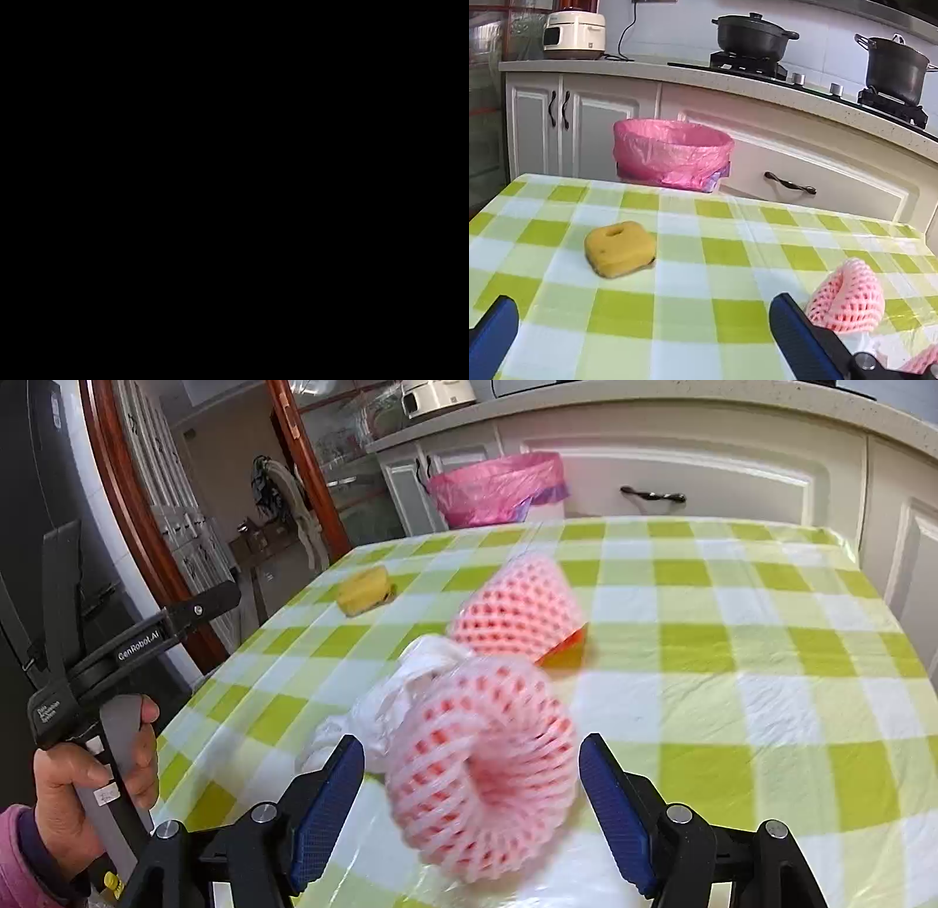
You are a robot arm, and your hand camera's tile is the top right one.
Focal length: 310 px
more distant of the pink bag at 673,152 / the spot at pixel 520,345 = pink bag at 673,152
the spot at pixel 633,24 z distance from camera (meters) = 1.333
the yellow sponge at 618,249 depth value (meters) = 0.293
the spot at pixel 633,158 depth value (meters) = 0.539
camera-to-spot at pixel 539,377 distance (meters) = 0.169
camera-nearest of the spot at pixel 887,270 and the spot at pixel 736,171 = spot at pixel 887,270
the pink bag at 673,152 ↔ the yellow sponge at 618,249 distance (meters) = 0.259
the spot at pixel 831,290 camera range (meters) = 0.274
